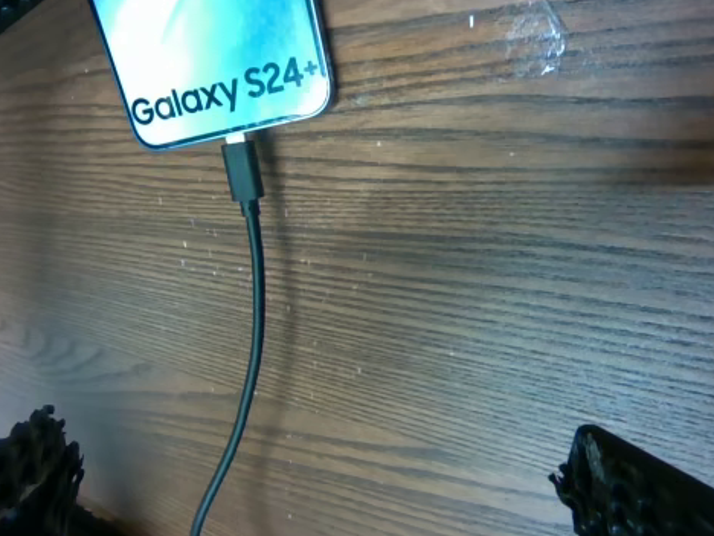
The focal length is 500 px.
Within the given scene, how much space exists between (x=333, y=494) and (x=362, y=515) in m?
0.02

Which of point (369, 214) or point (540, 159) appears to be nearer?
point (540, 159)

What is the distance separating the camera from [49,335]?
336 millimetres

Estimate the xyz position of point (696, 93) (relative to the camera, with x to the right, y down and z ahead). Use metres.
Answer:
(0.077, -0.040, 0.116)

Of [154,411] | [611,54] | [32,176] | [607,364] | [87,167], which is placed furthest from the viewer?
[154,411]

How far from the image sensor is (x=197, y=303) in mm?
237

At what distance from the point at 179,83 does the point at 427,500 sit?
19.2cm

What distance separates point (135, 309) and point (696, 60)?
0.26 m

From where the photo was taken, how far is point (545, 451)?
0.17 m

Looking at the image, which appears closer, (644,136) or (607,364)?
(644,136)

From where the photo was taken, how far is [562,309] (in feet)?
0.50

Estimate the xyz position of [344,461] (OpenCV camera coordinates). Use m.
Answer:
(-0.006, 0.090, 0.229)

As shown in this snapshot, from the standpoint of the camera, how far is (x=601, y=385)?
0.15m

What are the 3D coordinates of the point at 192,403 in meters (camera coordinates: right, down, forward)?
(-0.093, 0.077, 0.275)

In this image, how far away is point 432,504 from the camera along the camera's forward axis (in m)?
0.21

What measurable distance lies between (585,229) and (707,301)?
0.04 m

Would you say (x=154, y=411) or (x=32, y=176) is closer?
(x=32, y=176)

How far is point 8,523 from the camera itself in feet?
0.23

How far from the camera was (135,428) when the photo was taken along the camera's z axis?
0.32m

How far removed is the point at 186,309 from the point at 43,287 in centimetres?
13.9

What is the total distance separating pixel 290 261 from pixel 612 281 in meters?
0.11

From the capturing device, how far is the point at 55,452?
8.4 cm

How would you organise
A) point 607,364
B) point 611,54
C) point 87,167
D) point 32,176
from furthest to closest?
point 32,176 > point 87,167 > point 607,364 > point 611,54
